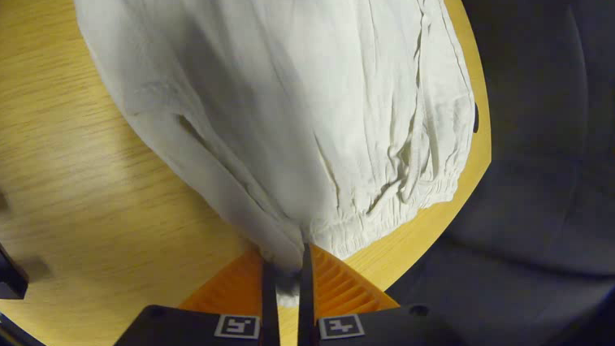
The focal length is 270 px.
How far from the camera would you say the trousers at 267,46 is? Roughly is fine.
Answer:
11 cm.
What distance is the spot at pixel 316,96 from the camera at? Roughly is fine.
Answer:
13 cm.
What is the range offset of the spot at pixel 405,261 behind the spot at pixel 164,226? Roughly is fine.
Answer:
15 cm.
I'd like the distance from the camera to the spot at pixel 388,28. Roughly is fine.
Answer:
17 cm.
